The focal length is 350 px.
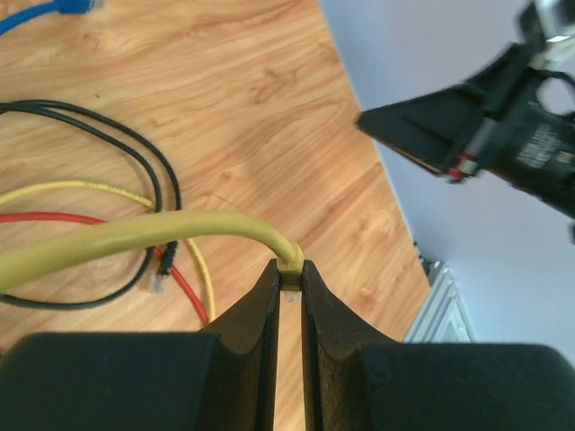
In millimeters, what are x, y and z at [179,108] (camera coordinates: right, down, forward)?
(-106, -102, 323)

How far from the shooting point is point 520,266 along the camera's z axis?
1.927ft

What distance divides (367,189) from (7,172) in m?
0.414

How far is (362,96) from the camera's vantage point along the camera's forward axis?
0.559 metres

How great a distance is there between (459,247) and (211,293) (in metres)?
0.490

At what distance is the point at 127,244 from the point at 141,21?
31.5 centimetres

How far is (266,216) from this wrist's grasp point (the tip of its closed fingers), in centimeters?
23.9

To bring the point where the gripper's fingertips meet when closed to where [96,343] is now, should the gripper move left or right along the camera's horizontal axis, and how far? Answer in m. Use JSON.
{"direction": "left", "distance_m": 0.018}

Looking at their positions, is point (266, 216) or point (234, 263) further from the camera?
point (266, 216)

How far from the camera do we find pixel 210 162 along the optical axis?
1.122 feet

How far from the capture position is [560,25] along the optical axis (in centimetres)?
24.2

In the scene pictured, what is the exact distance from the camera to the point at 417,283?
599mm

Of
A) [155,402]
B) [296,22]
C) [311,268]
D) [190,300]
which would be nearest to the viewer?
[155,402]

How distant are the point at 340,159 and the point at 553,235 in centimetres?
35.0

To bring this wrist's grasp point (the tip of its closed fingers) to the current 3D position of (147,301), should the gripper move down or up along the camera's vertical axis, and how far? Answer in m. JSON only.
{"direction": "down", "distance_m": 0.049}

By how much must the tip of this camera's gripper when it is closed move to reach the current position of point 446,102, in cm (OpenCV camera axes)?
(11.6, -10.7, 11.3)

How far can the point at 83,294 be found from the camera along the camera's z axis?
26.1cm

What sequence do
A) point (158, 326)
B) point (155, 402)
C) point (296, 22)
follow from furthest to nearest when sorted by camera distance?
point (296, 22) > point (158, 326) > point (155, 402)

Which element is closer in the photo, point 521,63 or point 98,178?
point 521,63

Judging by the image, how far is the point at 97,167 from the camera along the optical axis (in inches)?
10.74

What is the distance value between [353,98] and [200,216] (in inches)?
18.69

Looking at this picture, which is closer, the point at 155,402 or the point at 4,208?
the point at 155,402

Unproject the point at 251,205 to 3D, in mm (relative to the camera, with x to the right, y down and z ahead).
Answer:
(-45, -14, 373)

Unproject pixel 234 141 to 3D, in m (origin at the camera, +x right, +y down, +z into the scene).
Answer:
(-0.061, -0.079, 0.362)

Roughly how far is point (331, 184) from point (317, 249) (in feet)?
0.294

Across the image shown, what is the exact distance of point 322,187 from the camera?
1.474 feet

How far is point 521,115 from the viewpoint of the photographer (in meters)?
0.239
